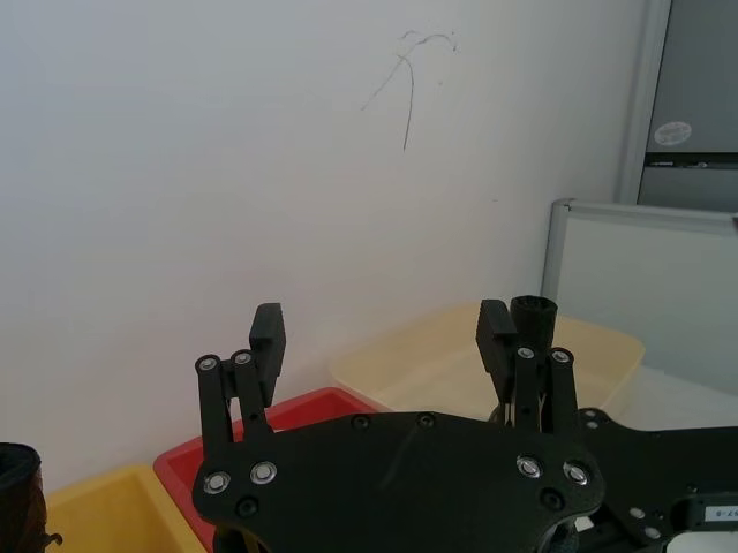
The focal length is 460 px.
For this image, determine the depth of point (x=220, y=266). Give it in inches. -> 15.7 in
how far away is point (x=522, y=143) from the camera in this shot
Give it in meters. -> 0.686 m
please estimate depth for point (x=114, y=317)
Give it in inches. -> 13.9 in
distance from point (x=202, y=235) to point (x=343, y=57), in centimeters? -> 21.4 cm
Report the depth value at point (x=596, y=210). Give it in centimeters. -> 73.4 cm
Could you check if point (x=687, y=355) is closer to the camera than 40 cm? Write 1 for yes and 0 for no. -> 0
